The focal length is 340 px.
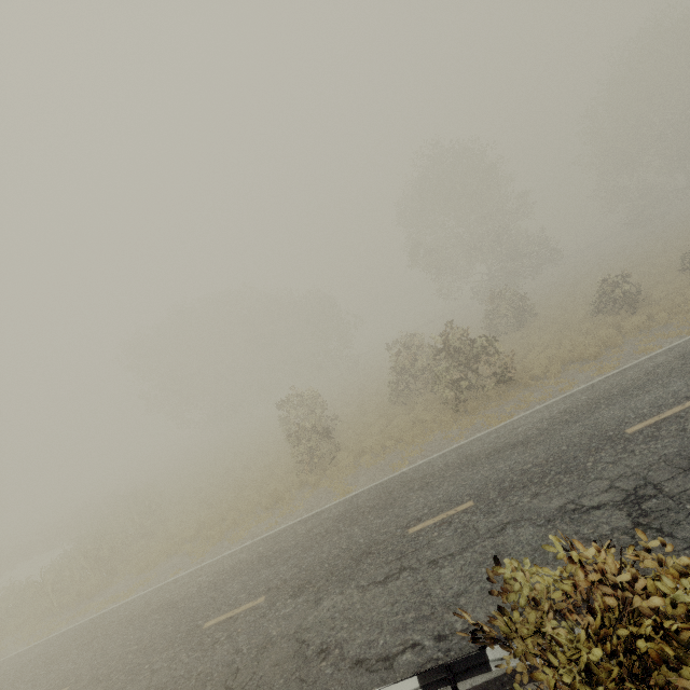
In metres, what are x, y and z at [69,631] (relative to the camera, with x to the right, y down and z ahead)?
(-9.97, 10.36, 12.48)

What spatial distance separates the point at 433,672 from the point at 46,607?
818 inches

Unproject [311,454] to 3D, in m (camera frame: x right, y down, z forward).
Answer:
(-1.72, 5.54, 17.45)

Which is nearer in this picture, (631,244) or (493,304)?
(493,304)

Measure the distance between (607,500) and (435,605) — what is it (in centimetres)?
393

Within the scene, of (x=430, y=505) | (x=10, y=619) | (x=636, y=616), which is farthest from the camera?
(x=10, y=619)

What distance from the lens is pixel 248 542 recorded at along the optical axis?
1255cm

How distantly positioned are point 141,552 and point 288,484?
7.97m

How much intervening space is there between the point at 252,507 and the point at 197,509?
527 cm

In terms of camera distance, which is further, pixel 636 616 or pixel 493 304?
pixel 493 304

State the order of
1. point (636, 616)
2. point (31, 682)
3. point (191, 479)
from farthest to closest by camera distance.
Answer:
point (191, 479)
point (31, 682)
point (636, 616)

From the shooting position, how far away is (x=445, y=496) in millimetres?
9367

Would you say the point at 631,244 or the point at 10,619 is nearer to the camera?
the point at 10,619

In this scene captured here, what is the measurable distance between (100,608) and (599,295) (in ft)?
86.8

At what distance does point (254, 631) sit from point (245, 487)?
38.7ft

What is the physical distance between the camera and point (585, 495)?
23.4 feet

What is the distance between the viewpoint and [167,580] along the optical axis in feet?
41.7

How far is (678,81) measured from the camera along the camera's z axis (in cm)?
3155
